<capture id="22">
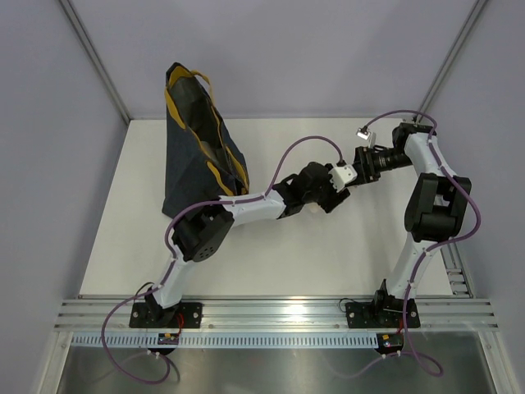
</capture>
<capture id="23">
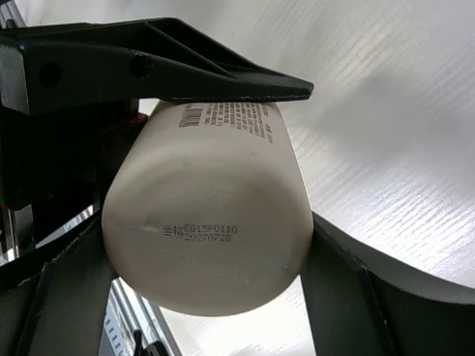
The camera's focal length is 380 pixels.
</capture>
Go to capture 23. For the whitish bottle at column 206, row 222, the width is 6 centimeters.
